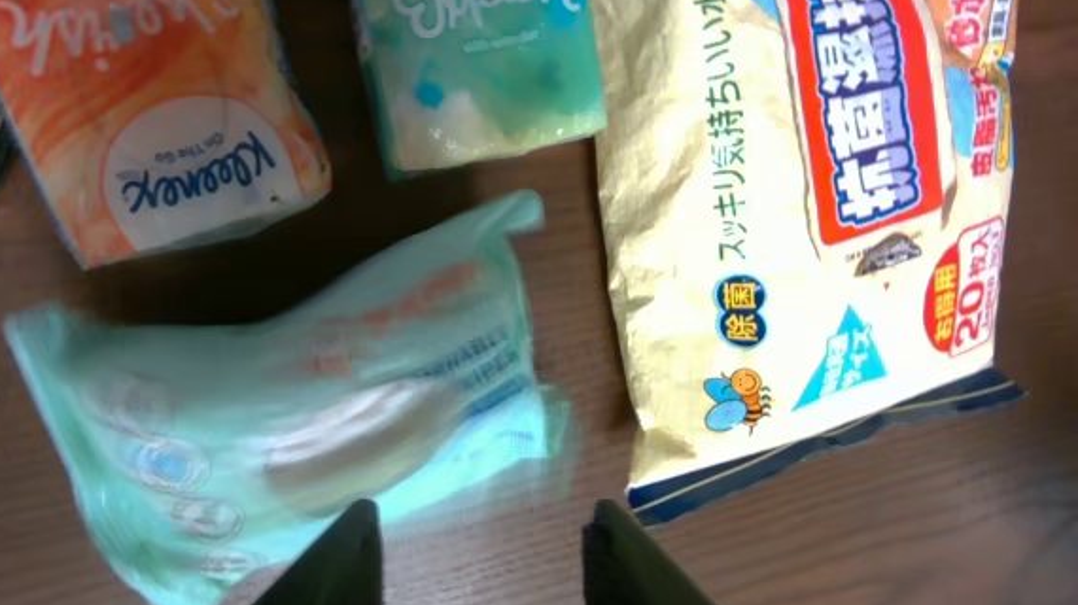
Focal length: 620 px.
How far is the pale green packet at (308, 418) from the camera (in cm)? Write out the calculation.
True size ≈ 9.6 cm
Opposite edges: (70, 477), (531, 365)
Apparent size = √((531 - 70)² + (477 - 365)²) = 474 px
Depth = focal length · true size / apparent size = 620 · 9.6 / 474 = 12.6 cm
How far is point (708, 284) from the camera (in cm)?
15.3
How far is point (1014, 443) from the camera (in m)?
0.242
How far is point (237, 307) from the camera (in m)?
0.153
